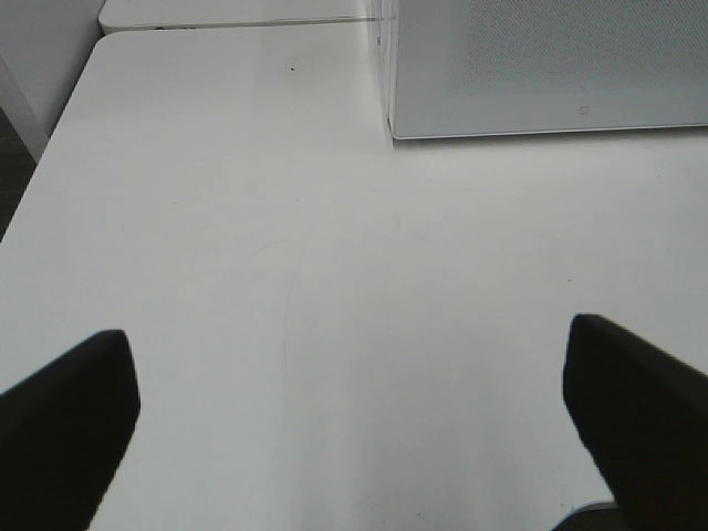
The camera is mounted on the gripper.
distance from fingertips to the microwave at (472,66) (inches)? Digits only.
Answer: 16.0
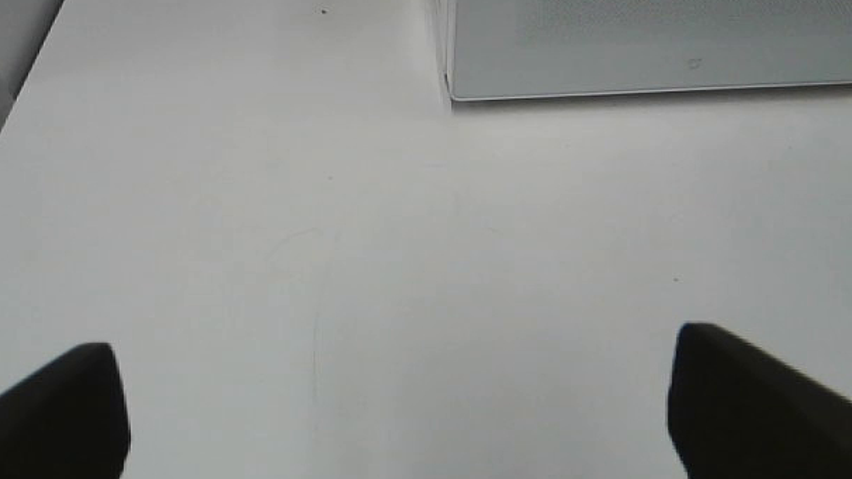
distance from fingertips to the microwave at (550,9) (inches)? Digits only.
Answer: 15.9
